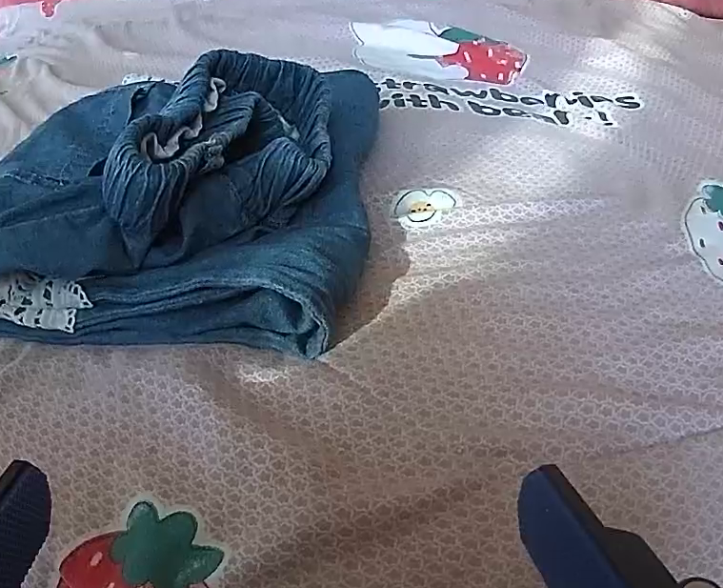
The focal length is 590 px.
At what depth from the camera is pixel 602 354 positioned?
0.614ft

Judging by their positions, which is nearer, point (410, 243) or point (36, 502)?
point (36, 502)

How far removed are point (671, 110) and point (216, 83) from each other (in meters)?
0.299

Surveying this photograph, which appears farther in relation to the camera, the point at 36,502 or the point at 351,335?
the point at 351,335

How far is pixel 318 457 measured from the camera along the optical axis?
6.52 inches

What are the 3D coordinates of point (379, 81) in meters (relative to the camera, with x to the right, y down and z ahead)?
(0.016, -0.154, 0.406)

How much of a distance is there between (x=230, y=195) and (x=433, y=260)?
86mm

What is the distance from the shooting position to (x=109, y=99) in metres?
0.276

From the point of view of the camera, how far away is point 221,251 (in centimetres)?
21.4

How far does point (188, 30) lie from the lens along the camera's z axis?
0.567 metres

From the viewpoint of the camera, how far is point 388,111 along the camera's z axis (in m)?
0.365

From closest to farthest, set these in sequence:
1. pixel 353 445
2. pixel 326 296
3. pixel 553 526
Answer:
pixel 553 526 < pixel 353 445 < pixel 326 296

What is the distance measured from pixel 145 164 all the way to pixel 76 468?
0.354ft

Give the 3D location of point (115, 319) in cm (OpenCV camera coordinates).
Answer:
(-9.3, 1.0, 20.9)

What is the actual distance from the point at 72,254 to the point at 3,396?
0.204ft

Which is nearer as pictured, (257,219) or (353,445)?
(353,445)

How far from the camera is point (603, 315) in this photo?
0.201 m

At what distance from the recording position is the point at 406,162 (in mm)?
311

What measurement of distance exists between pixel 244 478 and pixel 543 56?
41.2 cm

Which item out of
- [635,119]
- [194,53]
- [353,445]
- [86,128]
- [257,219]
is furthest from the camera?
[194,53]

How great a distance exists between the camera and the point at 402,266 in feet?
0.776

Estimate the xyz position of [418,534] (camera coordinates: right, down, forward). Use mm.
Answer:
(17, 64, 148)

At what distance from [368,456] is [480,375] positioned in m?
0.046
